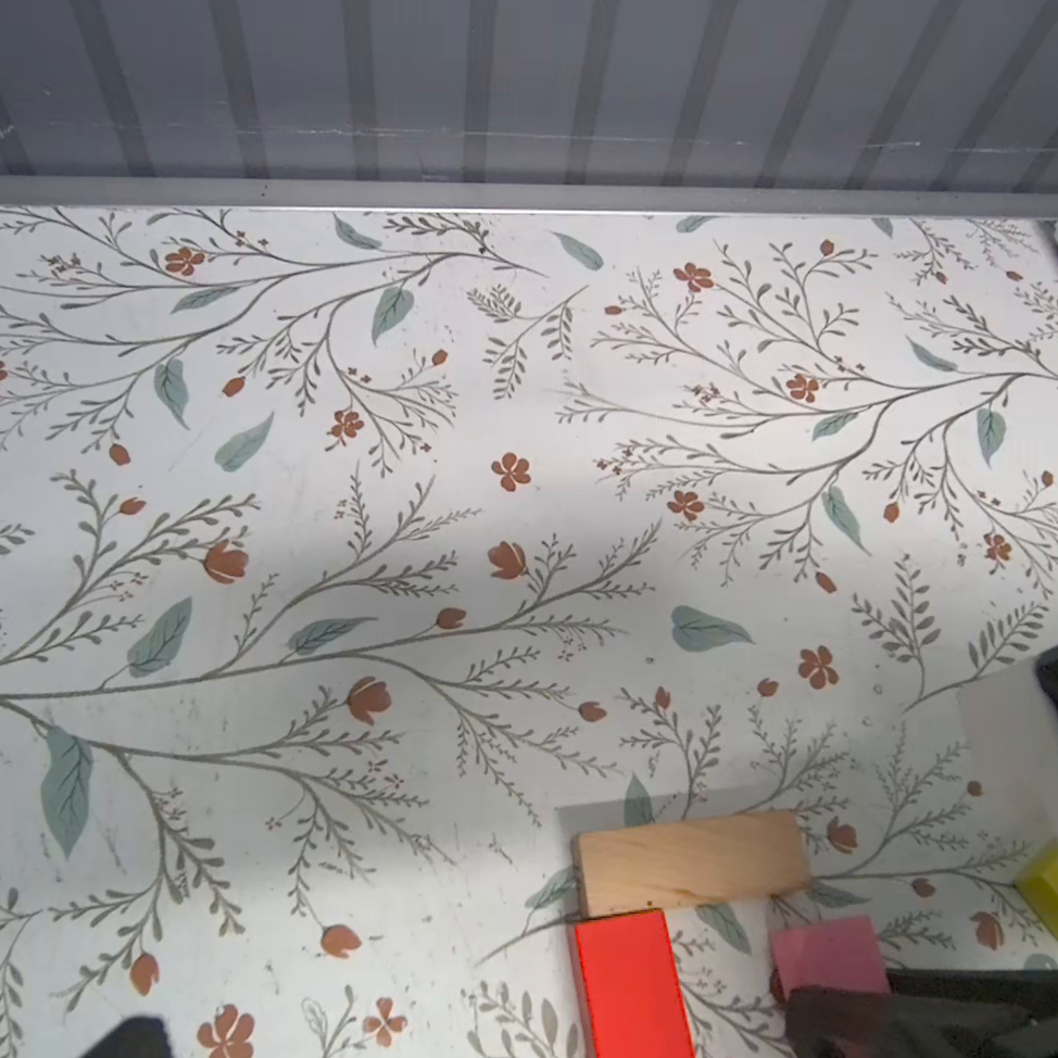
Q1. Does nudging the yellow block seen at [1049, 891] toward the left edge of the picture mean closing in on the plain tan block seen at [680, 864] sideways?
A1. Yes

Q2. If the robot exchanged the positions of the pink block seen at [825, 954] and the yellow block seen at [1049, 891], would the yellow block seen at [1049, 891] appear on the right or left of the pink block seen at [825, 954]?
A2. Left

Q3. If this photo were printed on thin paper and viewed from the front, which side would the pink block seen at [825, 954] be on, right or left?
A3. Right

